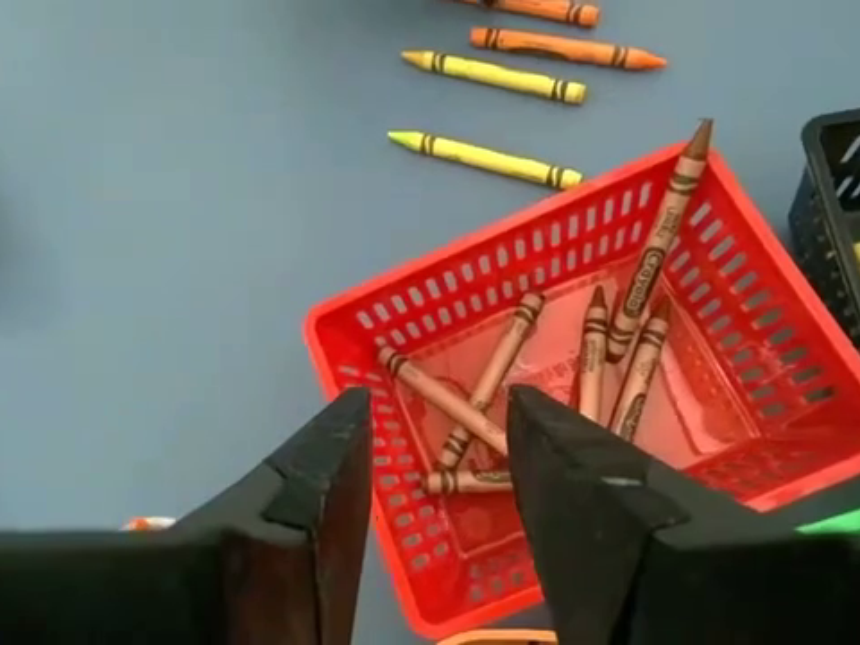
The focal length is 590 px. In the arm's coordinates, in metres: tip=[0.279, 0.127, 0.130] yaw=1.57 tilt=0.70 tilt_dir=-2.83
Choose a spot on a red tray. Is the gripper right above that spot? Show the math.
Red tray: pixel (821, 421)
Where the gripper would land: (495, 464)
Error right in the image: about 0.105 m
Error up in the image: about 0.010 m
Image right, in the arm's axes = (cos(yaw), sin(yaw)) = (cos(1.57), sin(1.57)) = (0.001, 1.000)
Image up, in the arm's axes = (-sin(yaw), cos(yaw)) = (-1.000, 0.001)
Move = error right * image right + error up * image up = 0.105 * (0.001, 1.000) + 0.010 * (-1.000, 0.001) = (-0.010, 0.105) m
Target = tip + move = (0.279, 0.127) + (-0.010, 0.105) = (0.269, 0.232) m
Distance to move = sqrt((-0.010)^2 + 0.105^2) = 0.105 m
Lined up (within 0.02 m)? 0.105 >= 0.02, so no
